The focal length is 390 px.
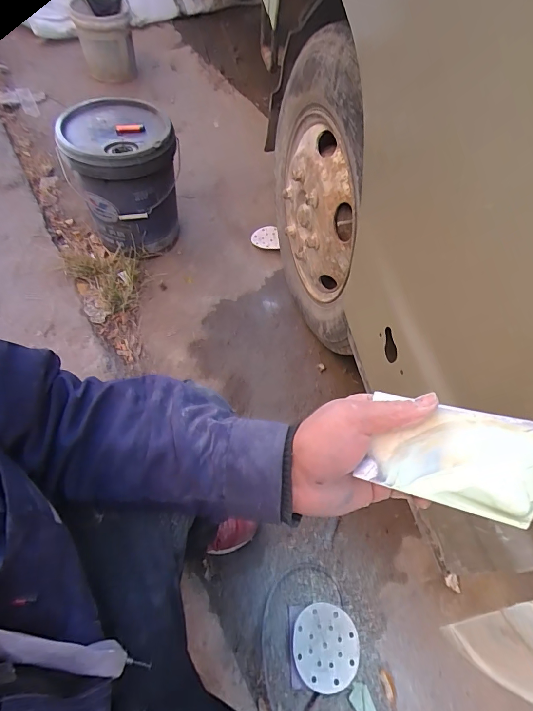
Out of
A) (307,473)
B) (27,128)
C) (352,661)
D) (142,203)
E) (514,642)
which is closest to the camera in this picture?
(307,473)

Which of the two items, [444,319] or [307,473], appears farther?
[444,319]

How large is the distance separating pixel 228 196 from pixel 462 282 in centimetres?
100.6

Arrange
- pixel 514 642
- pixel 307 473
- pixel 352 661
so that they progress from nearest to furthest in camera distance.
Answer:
pixel 307 473
pixel 514 642
pixel 352 661

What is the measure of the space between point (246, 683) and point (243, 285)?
1040mm

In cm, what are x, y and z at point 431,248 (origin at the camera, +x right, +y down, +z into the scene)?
(33.9, -21.9, 79.0)

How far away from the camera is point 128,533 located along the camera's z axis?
1.346ft

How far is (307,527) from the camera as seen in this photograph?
2.915ft

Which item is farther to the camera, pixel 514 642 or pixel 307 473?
pixel 514 642

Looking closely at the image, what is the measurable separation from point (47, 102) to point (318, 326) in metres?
2.054

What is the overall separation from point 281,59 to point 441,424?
4.283ft

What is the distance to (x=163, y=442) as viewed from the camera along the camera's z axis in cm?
33.7

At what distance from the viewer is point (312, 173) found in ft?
2.847

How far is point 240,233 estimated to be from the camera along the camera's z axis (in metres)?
1.450

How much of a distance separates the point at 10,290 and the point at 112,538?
109.1cm

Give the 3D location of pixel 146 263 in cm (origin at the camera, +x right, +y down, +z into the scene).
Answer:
(-41.0, -31.6, 132.0)

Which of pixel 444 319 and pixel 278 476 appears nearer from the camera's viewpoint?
pixel 278 476

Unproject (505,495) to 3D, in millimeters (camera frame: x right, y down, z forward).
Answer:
(157, 92, 253)

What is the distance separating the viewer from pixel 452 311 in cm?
85.3

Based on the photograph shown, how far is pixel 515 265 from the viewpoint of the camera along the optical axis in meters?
0.773

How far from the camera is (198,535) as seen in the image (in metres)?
0.712

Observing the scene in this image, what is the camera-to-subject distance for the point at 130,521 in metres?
0.409

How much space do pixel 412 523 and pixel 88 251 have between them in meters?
1.279
